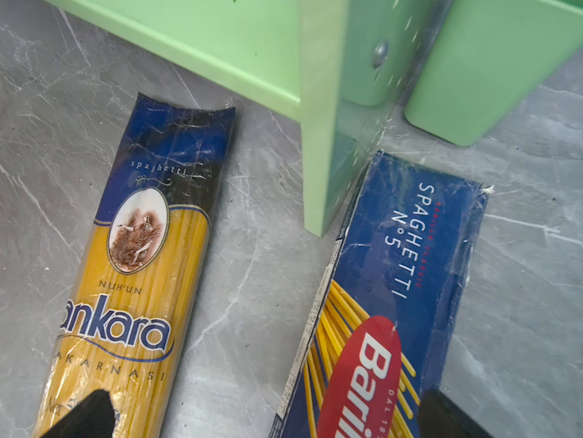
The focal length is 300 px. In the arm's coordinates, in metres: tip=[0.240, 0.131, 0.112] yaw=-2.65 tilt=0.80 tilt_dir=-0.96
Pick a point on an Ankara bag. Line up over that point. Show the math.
Ankara bag: at (133, 298)
Spot straight below the gripper: (287, 371)
Offset right in the image ≈ -0.091 m
Offset up in the image ≈ 0.041 m
Image right, in the arm's axes = (cos(yaw), sin(yaw)) = (cos(-2.65), sin(-2.65)) = (-0.882, -0.472)
Image up, in the arm's axes = (-sin(yaw), cos(yaw)) = (0.472, -0.882)
Move = offset right × image right + offset up × image up = -0.091 × (-0.882, -0.472) + 0.041 × (0.472, -0.882) = (0.100, 0.007) m
Target = tip + move = (0.240, 0.131) + (0.100, 0.007) = (0.340, 0.138) m
Distance to move = √(0.100² + 0.007²) = 0.100 m
Lined up before the move (within 0.02 m)? 0.100 ≥ 0.02, so no
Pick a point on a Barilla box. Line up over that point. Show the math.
Barilla box: at (385, 344)
Spot straight below the gripper: (287, 371)
Offset right in the image ≈ 0.053 m
Offset up in the image ≈ 0.015 m
Image right, in the arm's axes = (cos(yaw), sin(yaw)) = (cos(-2.65), sin(-2.65)) = (-0.882, -0.472)
Image up, in the arm's axes = (-sin(yaw), cos(yaw)) = (0.472, -0.882)
Move = offset right × image right + offset up × image up = 0.053 × (-0.882, -0.472) + 0.015 × (0.472, -0.882) = (-0.040, -0.038) m
Target = tip + move = (0.240, 0.131) + (-0.040, -0.038) = (0.200, 0.093) m
Distance to move = √((-0.040)² + (-0.038)²) = 0.055 m
Lined up before the move (within 0.02 m)? 0.055 ≥ 0.02, so no
